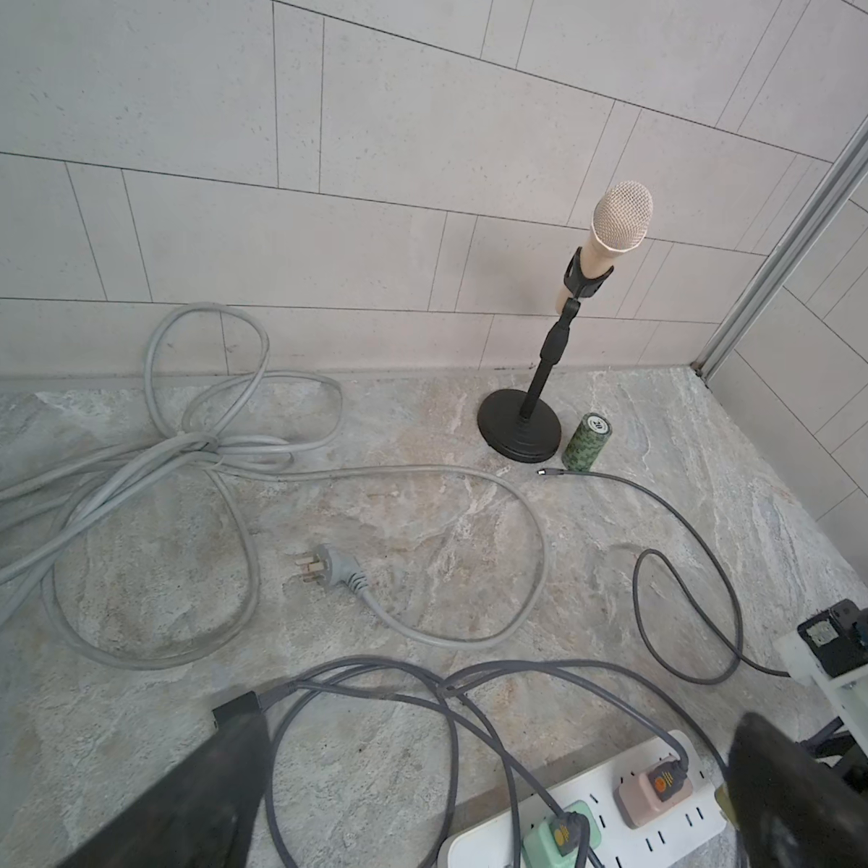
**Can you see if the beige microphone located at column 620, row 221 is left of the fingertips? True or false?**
False.

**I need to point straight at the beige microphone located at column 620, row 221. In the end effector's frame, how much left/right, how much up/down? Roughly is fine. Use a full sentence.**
To line the gripper up with the beige microphone located at column 620, row 221 in its own frame, it should move 10 centimetres right and 7 centimetres up.

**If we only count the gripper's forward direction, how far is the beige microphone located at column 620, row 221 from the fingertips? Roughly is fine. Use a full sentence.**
Along the tool axis, the beige microphone located at column 620, row 221 sits beyond the tool tip by 37 centimetres.

